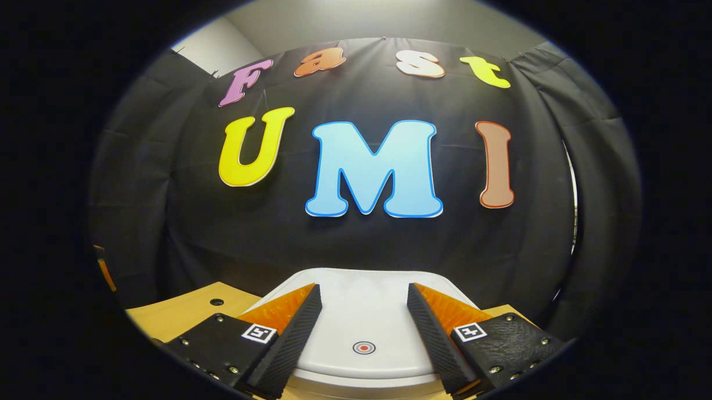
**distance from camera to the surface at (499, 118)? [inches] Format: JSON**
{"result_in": 16.3}

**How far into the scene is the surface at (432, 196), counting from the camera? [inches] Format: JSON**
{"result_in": 16.7}

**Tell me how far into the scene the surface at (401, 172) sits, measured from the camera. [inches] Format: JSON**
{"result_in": 17.2}

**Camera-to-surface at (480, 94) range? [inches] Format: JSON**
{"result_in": 17.0}

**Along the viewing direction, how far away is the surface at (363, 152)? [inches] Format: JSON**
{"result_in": 17.9}

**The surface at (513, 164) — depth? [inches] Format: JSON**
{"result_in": 16.2}

